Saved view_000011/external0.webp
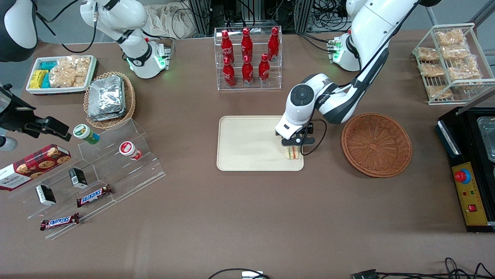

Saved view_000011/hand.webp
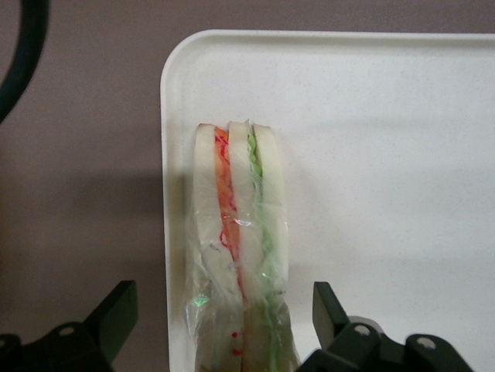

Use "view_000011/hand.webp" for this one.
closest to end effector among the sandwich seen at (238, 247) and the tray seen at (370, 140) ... the sandwich
